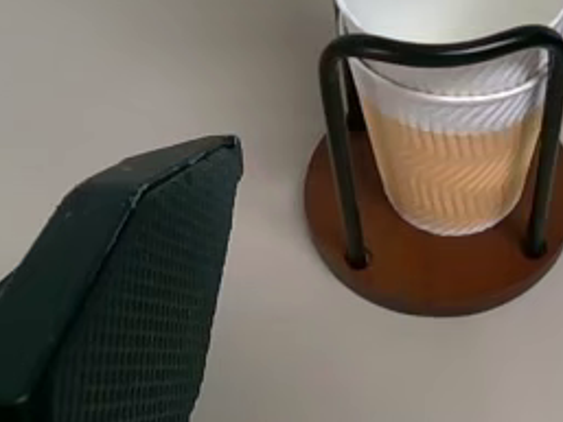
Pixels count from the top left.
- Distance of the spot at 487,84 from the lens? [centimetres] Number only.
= 23.1
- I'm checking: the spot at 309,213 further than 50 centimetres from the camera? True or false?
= False
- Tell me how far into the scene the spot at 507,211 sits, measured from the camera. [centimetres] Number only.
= 29.8
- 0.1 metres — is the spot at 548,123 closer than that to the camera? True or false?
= False
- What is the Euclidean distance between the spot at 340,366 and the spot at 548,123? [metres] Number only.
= 0.107
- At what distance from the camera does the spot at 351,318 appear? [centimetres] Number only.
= 30.3
